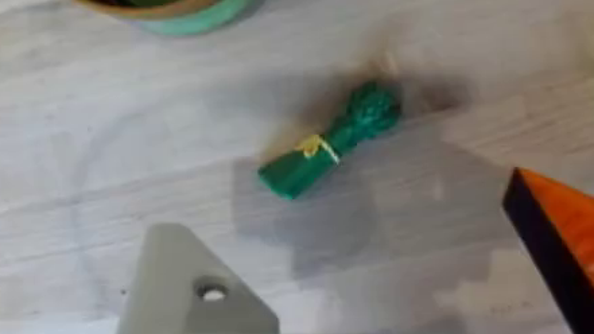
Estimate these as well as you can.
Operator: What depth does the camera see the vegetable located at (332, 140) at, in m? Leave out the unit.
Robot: 0.308
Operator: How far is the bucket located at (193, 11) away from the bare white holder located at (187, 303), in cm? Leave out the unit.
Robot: 18.4
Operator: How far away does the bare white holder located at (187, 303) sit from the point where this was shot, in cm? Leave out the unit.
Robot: 10.5
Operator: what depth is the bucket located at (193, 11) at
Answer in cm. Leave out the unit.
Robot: 25.0
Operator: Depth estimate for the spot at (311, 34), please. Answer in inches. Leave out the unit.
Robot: 12.9
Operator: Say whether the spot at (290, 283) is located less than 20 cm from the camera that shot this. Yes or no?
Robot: No.
